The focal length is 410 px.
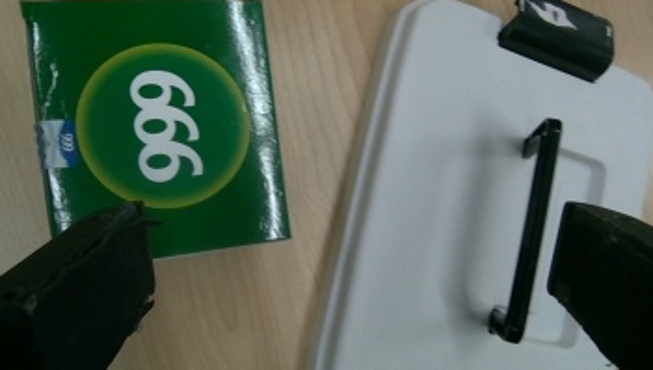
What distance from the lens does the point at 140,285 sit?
82 millimetres

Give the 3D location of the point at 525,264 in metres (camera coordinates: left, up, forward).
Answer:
(-0.087, -0.035, 0.178)

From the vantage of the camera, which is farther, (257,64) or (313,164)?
(313,164)

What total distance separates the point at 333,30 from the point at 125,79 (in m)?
0.132

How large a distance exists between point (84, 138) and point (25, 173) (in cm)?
8.9

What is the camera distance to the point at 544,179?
183 mm

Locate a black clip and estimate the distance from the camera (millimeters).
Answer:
(555, 28), 221 millimeters

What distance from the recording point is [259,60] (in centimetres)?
14.0

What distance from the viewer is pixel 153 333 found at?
0.641ft

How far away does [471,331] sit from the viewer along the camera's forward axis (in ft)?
0.691

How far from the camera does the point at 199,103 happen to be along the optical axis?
133 millimetres

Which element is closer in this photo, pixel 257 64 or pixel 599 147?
pixel 257 64

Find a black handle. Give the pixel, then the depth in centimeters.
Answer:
(534, 220), 18.0 centimeters

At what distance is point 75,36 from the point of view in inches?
4.90

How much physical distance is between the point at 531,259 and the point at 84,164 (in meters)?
0.178

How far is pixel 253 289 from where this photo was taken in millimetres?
210

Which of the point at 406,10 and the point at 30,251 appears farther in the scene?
the point at 406,10

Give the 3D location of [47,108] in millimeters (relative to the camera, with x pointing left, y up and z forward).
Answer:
(86, 24, 122)

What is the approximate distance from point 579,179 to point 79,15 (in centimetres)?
25.7
